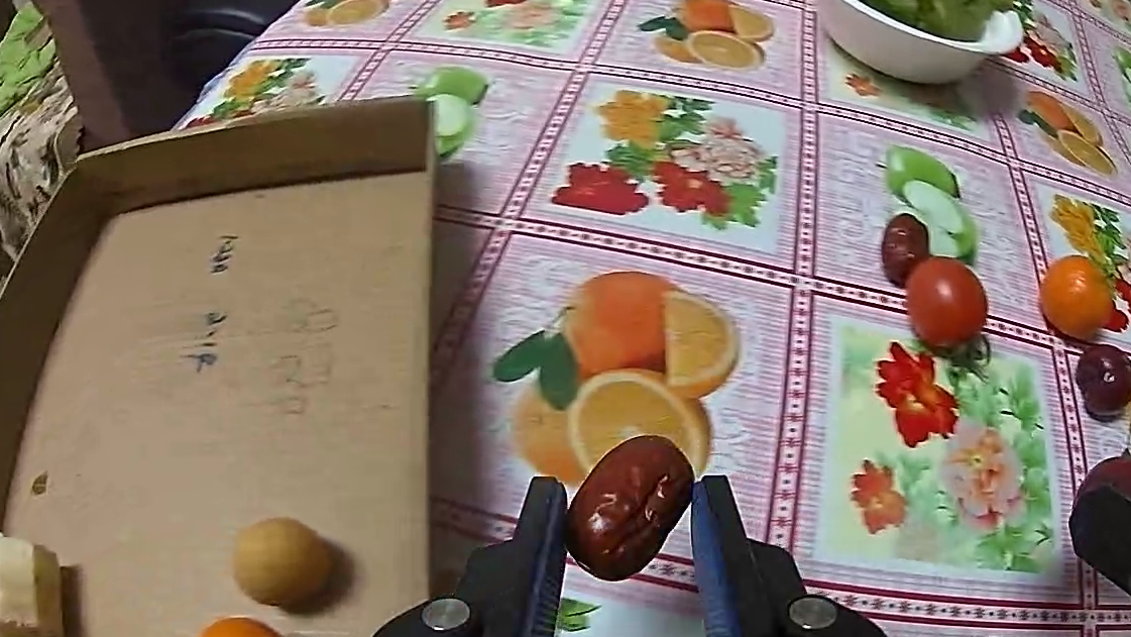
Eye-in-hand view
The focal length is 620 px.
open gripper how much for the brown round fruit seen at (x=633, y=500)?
19 mm

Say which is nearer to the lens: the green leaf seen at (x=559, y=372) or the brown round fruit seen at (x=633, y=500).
The brown round fruit

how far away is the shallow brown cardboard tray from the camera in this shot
198 mm

